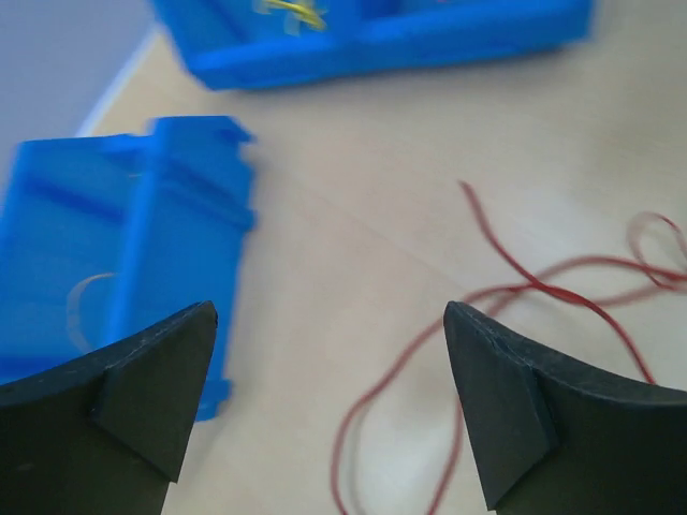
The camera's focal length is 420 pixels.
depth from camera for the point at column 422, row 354 Its depth is about 27.5 centimeters.
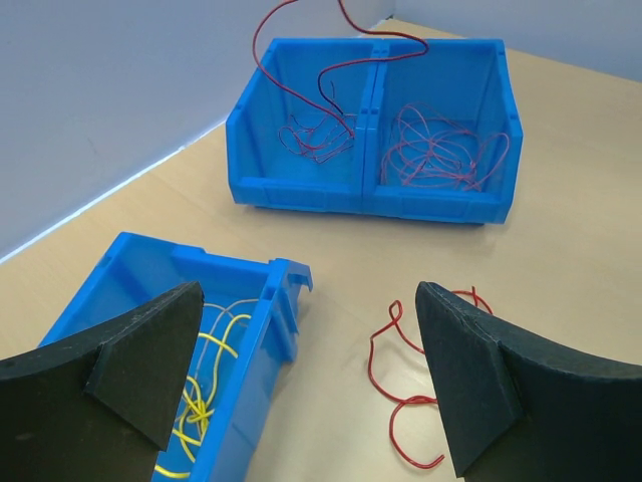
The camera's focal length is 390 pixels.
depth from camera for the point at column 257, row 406 Its depth is about 30.1 centimeters.
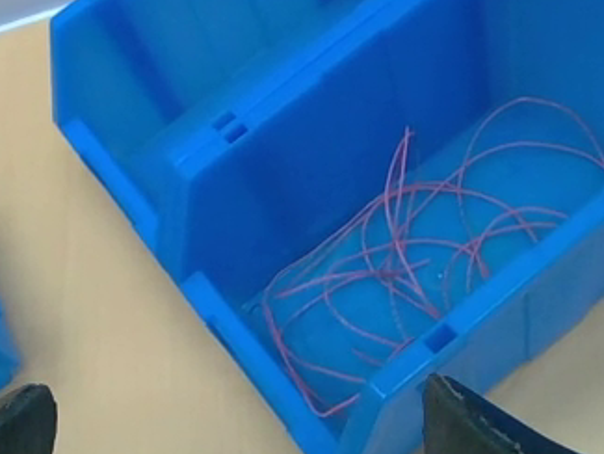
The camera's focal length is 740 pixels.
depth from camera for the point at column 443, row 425 Its depth is about 13.3 centimeters.
